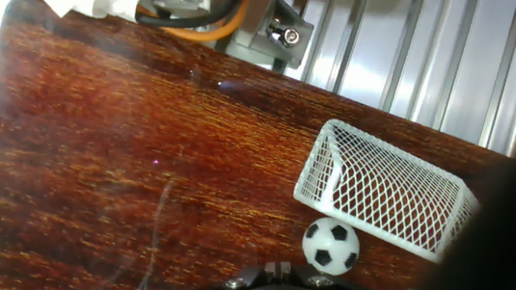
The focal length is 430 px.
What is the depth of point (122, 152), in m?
0.267
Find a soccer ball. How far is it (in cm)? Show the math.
Location: (331, 244)
Opposite edges: (305, 235), (357, 258)
Size in the image = √((357 - 305)² + (258 - 235)²) = 57 px
Real size ≈ 3.4 cm
Distance from the camera = focal length · real size / size in the image = 430 · 3.4 / 57 = 25.6 cm
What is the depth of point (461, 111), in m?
0.316
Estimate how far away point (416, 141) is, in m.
0.306
